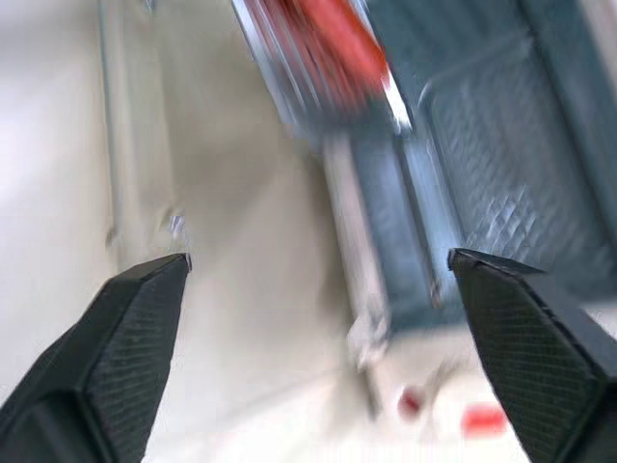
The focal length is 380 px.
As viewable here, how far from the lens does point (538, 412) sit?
0.07 meters

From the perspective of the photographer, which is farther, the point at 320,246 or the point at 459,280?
the point at 320,246

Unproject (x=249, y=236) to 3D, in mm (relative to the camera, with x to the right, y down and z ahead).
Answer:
(-32, 3, 226)

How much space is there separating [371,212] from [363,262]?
0.03 m

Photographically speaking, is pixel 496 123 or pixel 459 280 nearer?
pixel 459 280

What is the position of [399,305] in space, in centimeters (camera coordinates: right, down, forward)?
(6.1, 4.7, 24.2)

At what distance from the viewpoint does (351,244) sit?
0.826 feet

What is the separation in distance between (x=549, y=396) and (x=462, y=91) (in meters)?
0.25

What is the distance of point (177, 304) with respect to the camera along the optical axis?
9.2 centimetres

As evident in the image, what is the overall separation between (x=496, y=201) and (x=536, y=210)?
2.4 cm

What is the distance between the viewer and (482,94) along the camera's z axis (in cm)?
25.7

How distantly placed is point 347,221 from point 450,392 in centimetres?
11.7

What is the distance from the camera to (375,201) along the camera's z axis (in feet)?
0.83

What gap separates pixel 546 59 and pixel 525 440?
22.9 centimetres

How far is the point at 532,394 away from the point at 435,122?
23.5cm

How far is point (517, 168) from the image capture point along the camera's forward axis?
9.58 inches

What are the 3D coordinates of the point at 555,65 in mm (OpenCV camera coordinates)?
(144, -95, 215)

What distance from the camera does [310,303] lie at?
0.795 ft

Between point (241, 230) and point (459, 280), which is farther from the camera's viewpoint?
point (241, 230)

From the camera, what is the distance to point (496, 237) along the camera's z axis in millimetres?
246

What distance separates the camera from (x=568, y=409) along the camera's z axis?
0.198ft
